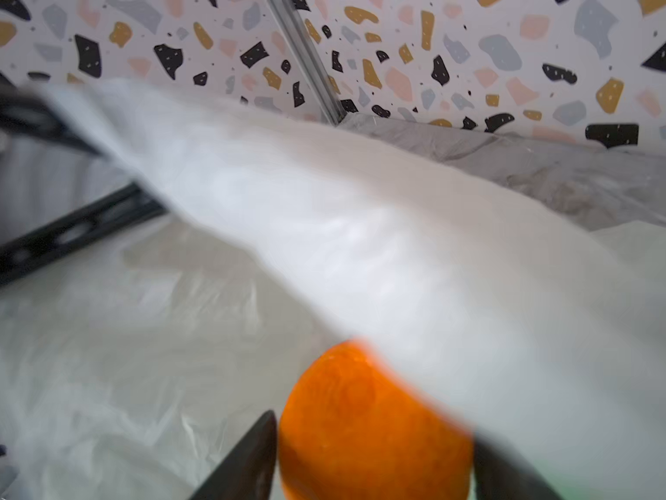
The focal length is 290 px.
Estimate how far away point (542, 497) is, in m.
0.062
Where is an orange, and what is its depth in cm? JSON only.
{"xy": [369, 461], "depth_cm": 7.0}
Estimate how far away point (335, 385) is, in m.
0.079
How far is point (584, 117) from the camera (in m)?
0.375
